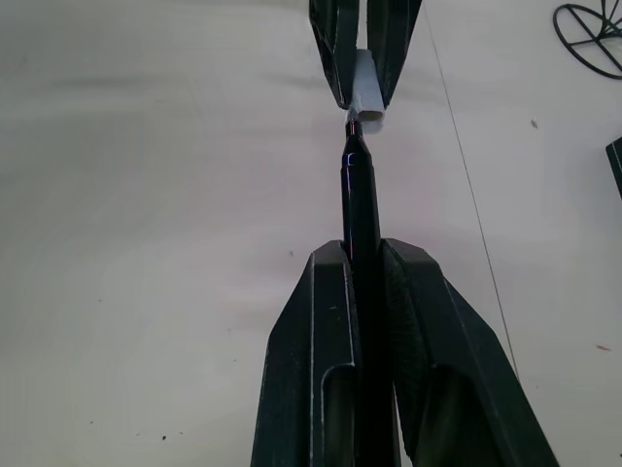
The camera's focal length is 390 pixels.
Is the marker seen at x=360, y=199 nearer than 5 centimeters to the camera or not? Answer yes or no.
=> No
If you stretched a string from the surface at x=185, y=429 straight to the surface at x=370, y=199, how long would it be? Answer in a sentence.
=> The straight-line distance between the surface at x=185, y=429 and the surface at x=370, y=199 is 15.6 centimeters.
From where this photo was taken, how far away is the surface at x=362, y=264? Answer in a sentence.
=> In this image, the depth of the surface at x=362, y=264 is roughly 9.1 centimeters.
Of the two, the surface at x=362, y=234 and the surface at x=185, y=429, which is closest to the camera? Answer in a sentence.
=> Of the surface at x=185, y=429 and the surface at x=362, y=234, the one nearer the lens is the surface at x=362, y=234.
